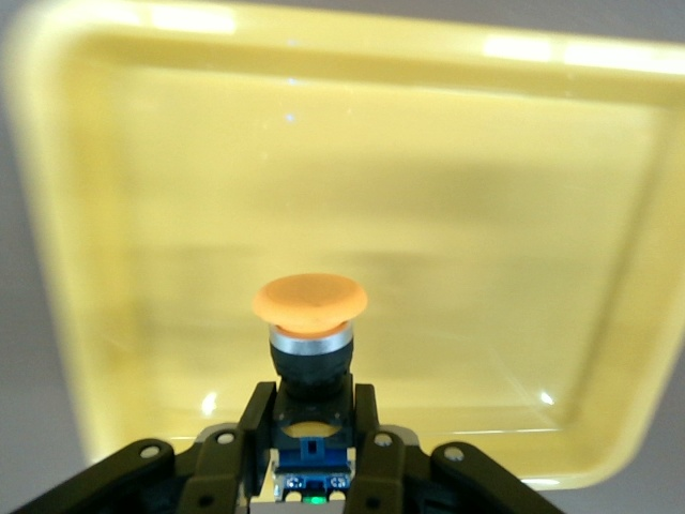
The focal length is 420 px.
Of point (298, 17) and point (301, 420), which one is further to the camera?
point (298, 17)

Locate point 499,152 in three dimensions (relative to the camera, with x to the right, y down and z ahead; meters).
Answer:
(0.081, -0.056, 0.217)

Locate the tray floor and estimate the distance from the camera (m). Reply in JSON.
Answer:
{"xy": [428, 214], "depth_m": 0.226}

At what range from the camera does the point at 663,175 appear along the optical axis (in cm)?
22.8

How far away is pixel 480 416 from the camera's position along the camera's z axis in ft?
0.927

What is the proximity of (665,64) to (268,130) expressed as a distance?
7.47 inches

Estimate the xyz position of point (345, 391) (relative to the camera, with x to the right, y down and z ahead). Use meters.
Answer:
(0.000, 0.046, 0.142)

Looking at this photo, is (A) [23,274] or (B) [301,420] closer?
(B) [301,420]

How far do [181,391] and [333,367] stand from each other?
0.524ft

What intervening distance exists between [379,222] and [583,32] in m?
0.136

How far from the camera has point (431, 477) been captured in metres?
0.109

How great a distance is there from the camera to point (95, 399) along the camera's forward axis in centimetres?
21.7

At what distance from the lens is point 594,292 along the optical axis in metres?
0.255

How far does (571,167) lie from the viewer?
8.83 inches

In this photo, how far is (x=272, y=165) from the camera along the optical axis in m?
0.209

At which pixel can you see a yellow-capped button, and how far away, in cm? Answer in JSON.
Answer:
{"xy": [310, 327], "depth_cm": 12.7}

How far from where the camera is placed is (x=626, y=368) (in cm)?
26.0

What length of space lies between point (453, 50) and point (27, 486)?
1.177 feet

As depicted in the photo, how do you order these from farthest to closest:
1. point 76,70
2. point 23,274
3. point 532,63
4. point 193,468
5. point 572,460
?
point 572,460 → point 23,274 → point 532,63 → point 76,70 → point 193,468
